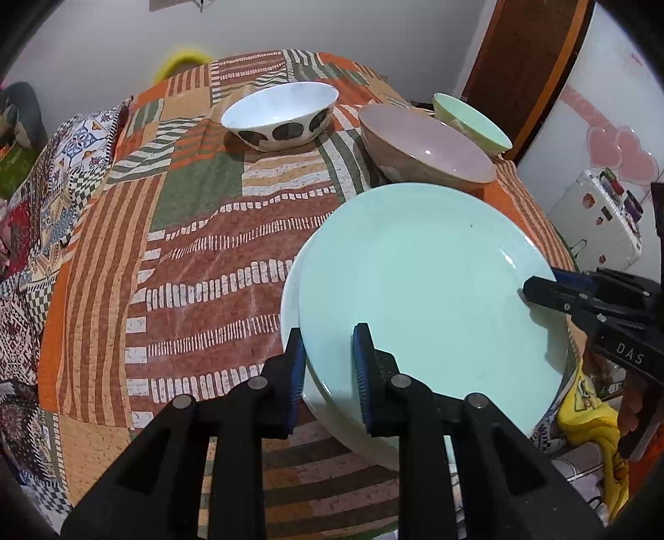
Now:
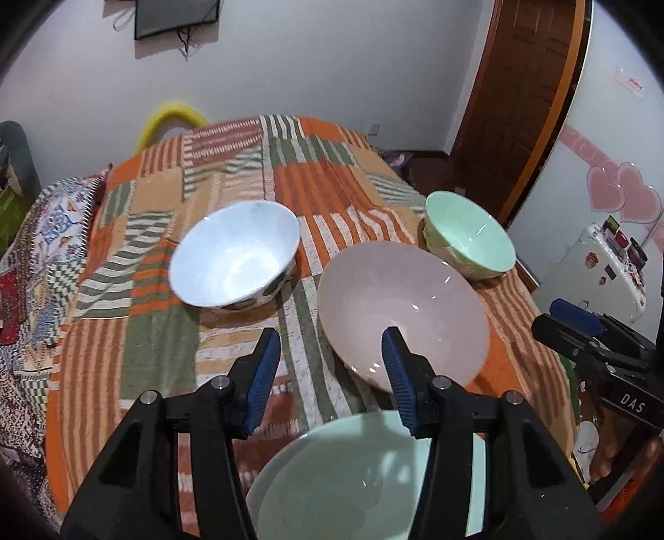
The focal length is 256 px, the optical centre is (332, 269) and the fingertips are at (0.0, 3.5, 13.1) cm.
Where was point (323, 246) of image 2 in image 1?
[352, 117]
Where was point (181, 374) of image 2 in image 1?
[222, 195]
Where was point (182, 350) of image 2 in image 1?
[226, 178]
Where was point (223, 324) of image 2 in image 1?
[269, 156]
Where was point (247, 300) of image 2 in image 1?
[297, 124]
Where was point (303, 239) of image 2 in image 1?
[335, 112]
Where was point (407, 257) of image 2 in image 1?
[423, 121]
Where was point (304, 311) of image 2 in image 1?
[342, 145]
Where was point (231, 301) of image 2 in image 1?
[284, 122]
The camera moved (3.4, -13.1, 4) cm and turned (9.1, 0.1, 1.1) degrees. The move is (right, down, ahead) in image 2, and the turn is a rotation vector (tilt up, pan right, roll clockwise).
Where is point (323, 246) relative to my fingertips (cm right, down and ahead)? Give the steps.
Same point in image 1: (352, 117)
Lens distortion: too large to triangulate
Depth ≈ 29.2 cm
Right of the camera = (x - centre x) · depth / focal length = (323 - 332) · 29.2 / 256 = -1.0 cm
Down from the camera = (y - centre y) · depth / focal length = (246 - 269) · 29.2 / 256 = -2.6 cm
From the fingertips = (right, down, depth) - fingertips = (-1.0, -2.6, 29.2) - (0.0, 3.5, 13.1) = (-1.0, -6.1, 16.1) cm
If I closed now, would that point be between the fingertips? no
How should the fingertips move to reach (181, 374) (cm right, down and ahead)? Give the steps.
Same point in image 1: (222, 195)
Lens distortion: too large to triangulate
Depth ≈ 19.1 cm
Right of the camera ≈ -14.0 cm
Down from the camera ≈ 9.7 cm
From the fingertips = (right, down, depth) - fingertips = (-14.0, 9.7, 19.1) - (0.0, 3.5, 13.1) = (-14.0, 6.2, 6.0) cm
If I closed now, would that point be between the fingertips? no
